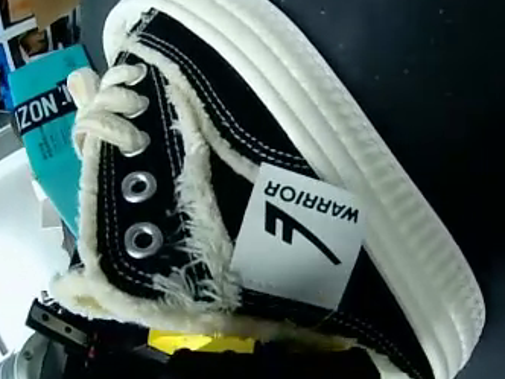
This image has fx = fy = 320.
Question: In this image, is the white tag near (300, 236) narrower than 5.6 cm?
Answer: yep

Question: The teal box near (40, 95) or the shoe near (216, 95): which one is farther away from the camera?
Answer: The teal box is deeper.

Question: For this image, determine the depth of the white tag near (300, 236). I need it in cm.
Answer: The depth is 9 cm.

